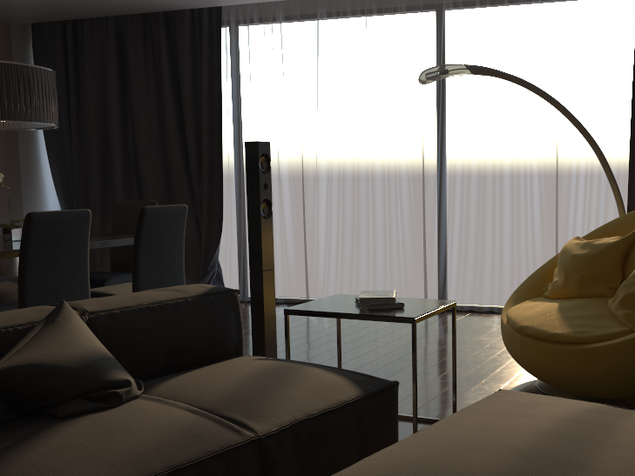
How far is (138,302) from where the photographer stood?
289 cm

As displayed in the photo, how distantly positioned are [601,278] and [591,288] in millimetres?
75

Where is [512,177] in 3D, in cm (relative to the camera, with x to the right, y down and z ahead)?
(155, -48, 600)

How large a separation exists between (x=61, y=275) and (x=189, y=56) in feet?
11.5

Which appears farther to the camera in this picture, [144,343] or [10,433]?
[144,343]

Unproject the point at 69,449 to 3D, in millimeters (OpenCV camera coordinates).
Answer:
(-606, 524, 1981)

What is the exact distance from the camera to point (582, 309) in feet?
12.0

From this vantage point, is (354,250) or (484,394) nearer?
(484,394)

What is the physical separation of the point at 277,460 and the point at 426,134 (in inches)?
174

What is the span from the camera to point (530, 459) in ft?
5.68

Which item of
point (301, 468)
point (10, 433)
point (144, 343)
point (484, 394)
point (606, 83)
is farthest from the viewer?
point (606, 83)

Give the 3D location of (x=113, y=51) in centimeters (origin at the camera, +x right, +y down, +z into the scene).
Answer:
(-177, -164, 717)

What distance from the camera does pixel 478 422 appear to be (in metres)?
2.07

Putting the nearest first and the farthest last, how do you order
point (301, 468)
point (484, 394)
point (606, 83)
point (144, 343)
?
point (301, 468), point (144, 343), point (484, 394), point (606, 83)

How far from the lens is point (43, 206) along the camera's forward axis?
7738mm

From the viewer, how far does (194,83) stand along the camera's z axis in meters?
6.95

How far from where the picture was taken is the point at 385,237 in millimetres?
6497

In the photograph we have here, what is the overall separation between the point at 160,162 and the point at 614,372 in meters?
5.00

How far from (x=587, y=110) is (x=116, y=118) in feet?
13.5

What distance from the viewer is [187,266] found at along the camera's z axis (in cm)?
716

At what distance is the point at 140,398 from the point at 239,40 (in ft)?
16.4

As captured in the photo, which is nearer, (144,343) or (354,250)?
(144,343)

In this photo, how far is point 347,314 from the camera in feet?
10.1
